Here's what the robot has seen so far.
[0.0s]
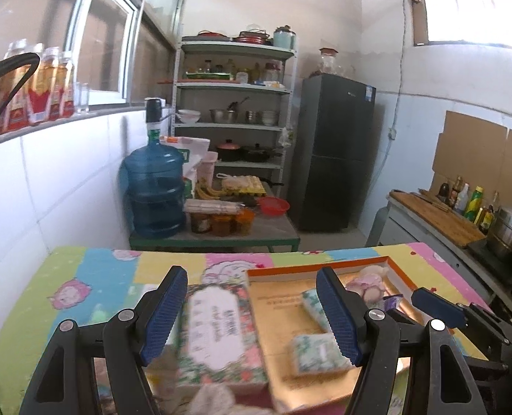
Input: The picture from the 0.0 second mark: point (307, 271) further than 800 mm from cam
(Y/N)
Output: N
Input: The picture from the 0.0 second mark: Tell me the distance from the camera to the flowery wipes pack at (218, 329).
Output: 210 mm
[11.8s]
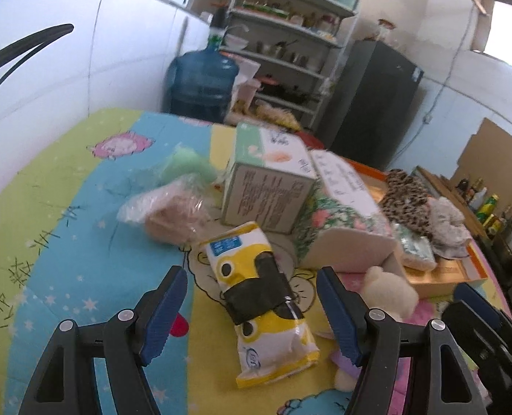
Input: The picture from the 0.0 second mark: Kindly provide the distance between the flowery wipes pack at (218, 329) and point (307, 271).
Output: 204 mm
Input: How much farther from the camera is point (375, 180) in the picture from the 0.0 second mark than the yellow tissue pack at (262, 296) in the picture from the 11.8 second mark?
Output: 1880 mm
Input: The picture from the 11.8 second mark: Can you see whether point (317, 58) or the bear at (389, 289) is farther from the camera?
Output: point (317, 58)
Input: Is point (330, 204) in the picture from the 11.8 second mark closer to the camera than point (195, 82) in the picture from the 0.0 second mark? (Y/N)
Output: Y
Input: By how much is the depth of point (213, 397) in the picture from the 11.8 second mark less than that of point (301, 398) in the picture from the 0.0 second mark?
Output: 88 mm
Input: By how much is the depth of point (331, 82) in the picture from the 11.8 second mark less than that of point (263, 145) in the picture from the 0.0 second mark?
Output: 595 mm
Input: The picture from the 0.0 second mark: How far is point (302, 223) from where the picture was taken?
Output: 2115 mm
